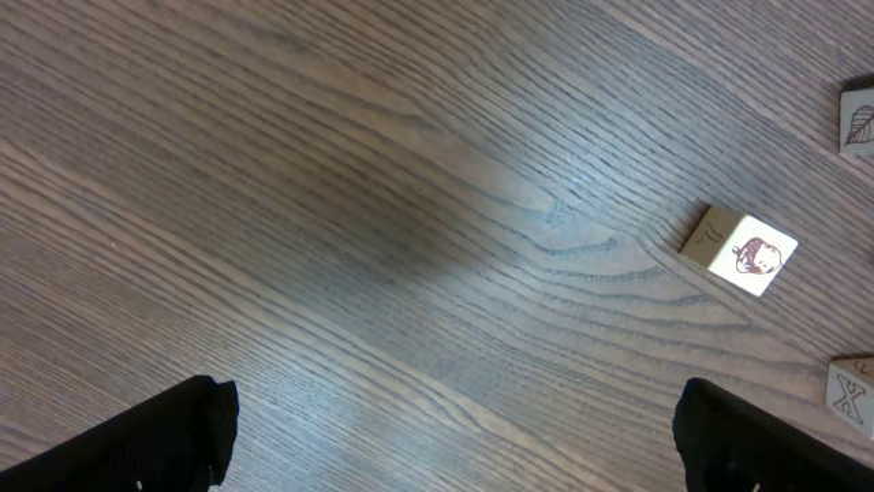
For a close-range photo scan at the same distance, which of the face drawing or the cube at (735, 245) would take more shots to cover completely?
Answer: the cube
Compared with the face drawing, is the cube at (735, 245) the object that calls for a narrower grip from the robot hand?
Answer: no
Counting pixel columns from the left edge, does the cube at (735, 245) come before the middle column?
Answer: no
